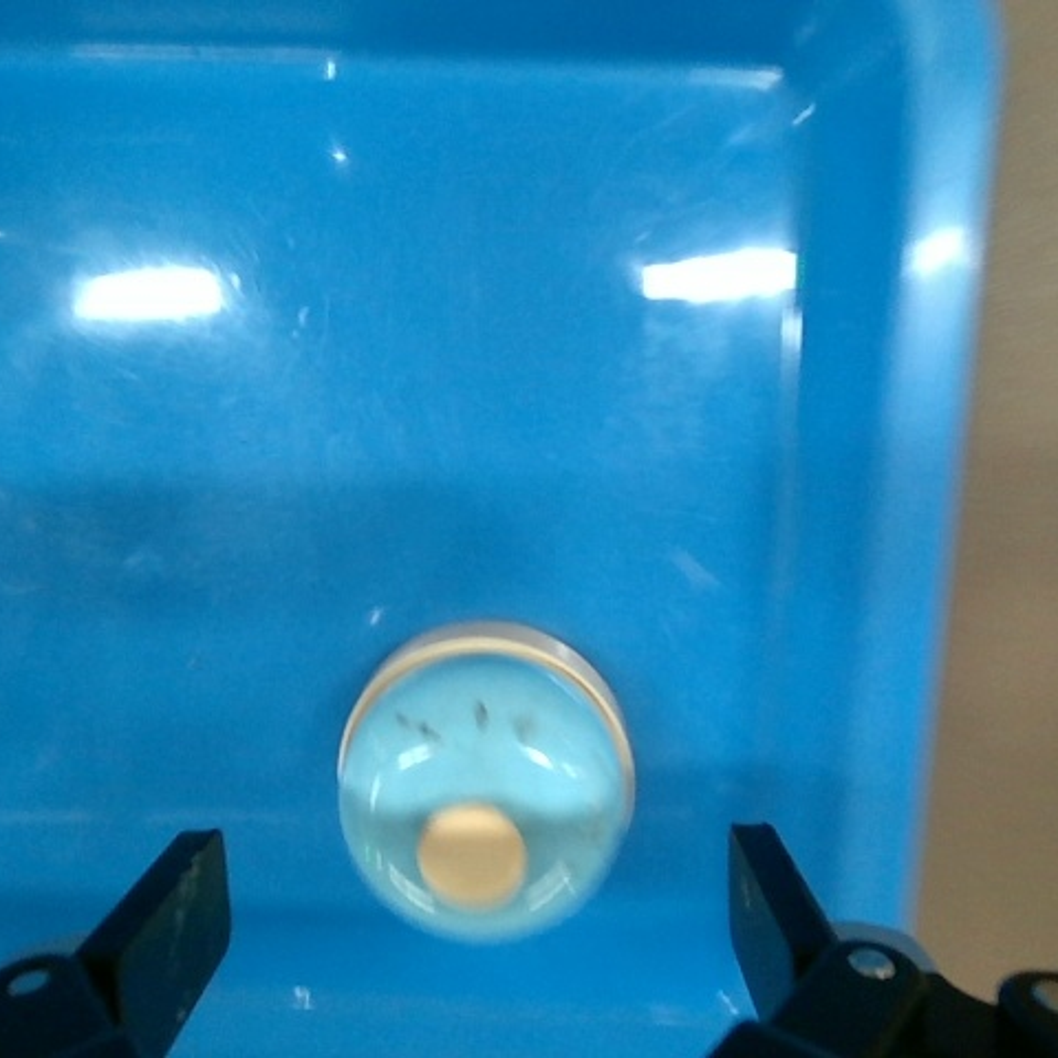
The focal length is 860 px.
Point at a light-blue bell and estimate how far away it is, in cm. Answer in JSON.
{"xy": [488, 781], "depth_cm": 16.4}
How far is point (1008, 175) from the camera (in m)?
0.180
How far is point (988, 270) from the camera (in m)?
0.183
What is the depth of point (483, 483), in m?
0.190
